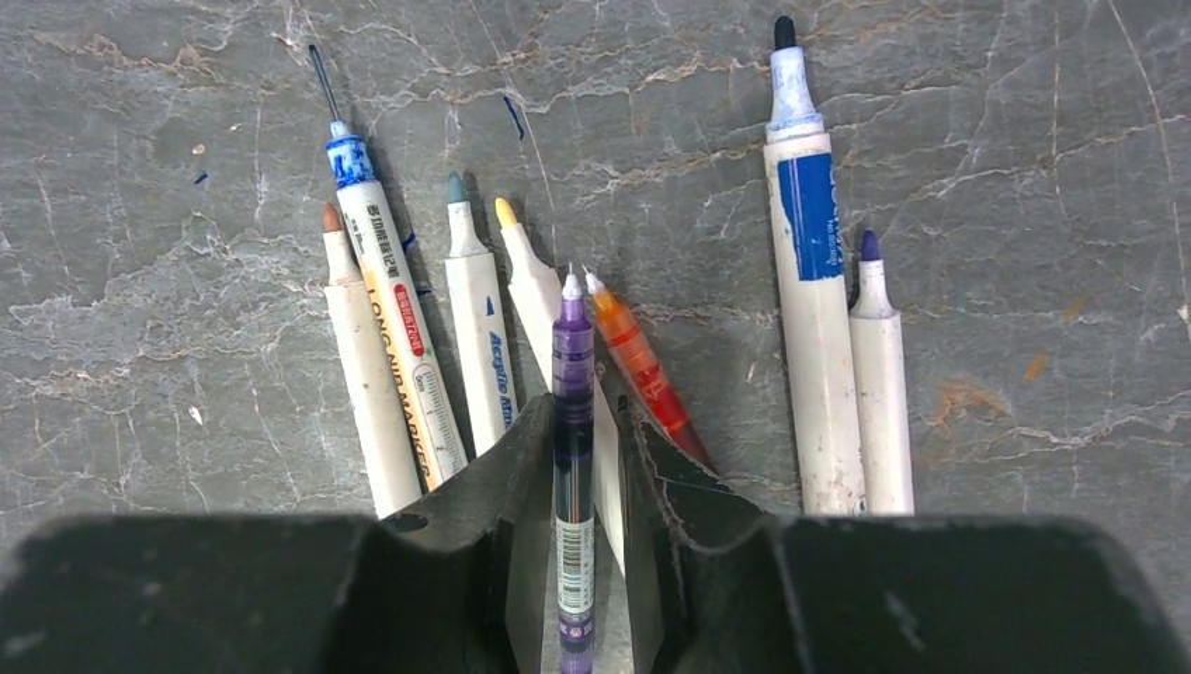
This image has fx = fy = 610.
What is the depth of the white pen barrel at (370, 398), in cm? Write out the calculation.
Real size ≈ 1.2 cm
Opposite edges: (351, 403), (396, 392)
Size in the image = √((396 − 351)² + (403 − 392)²) = 46 px
Distance = focal length × real size / size in the image = 610 × 1.2 / 46 = 15.9 cm
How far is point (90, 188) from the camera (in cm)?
16.4
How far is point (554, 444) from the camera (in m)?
0.140
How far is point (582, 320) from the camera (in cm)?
13.1
